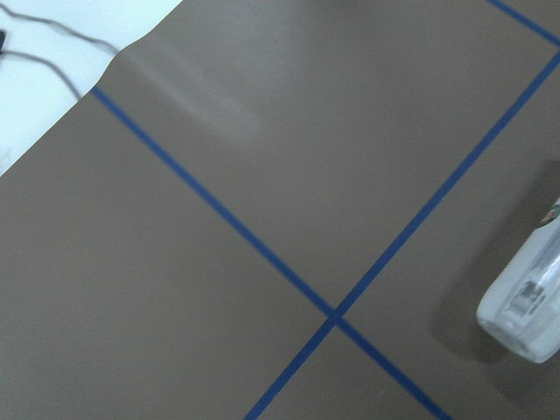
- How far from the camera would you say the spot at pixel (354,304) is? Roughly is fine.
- Around 43 cm.
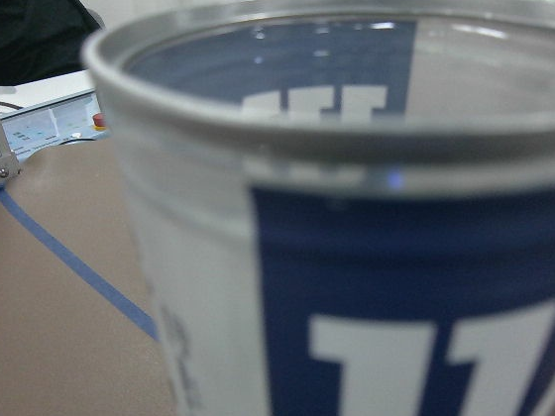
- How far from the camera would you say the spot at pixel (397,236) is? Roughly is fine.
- Around 9 cm.
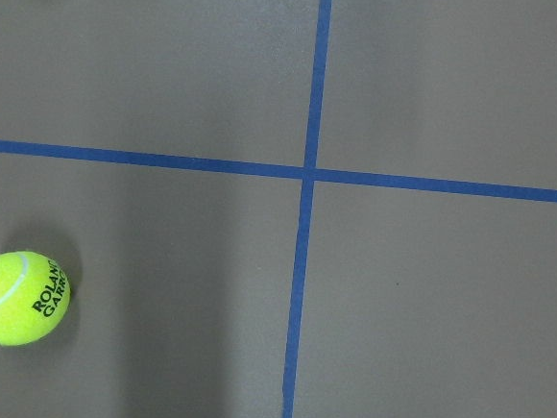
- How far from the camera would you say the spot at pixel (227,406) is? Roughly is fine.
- Around 37 cm.
